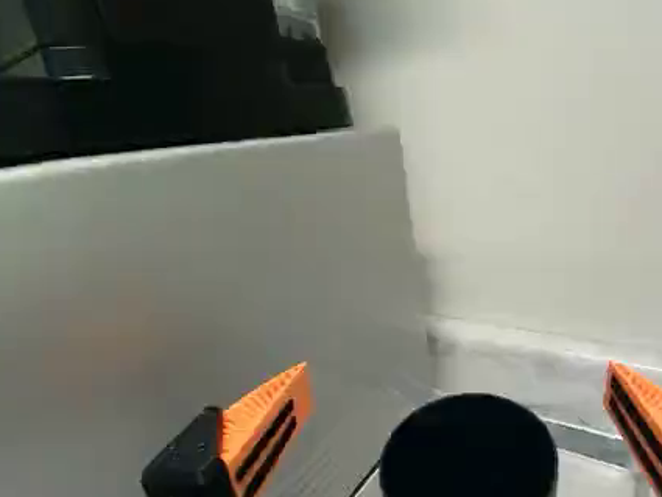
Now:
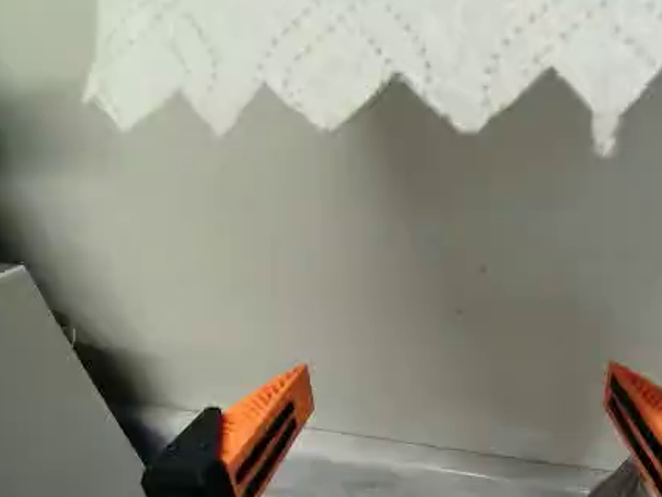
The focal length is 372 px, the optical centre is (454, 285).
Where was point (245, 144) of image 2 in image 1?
out of view
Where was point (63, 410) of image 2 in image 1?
[398, 279]
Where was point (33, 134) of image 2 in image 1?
[393, 19]
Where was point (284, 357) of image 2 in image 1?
[599, 253]
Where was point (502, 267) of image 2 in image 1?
out of view
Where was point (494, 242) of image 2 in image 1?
out of view
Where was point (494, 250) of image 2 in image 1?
out of view
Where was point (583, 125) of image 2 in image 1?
out of view
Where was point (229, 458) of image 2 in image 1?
on the gripper
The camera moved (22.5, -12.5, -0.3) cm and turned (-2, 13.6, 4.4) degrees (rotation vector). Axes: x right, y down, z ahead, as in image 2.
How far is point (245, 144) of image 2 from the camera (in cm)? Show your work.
In image 1: out of view, so can't triangulate
Estimated depth: about 28.8 cm
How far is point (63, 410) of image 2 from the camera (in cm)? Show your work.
In image 1: (398, 279)
Lens distortion: too large to triangulate
Estimated depth: about 33.3 cm
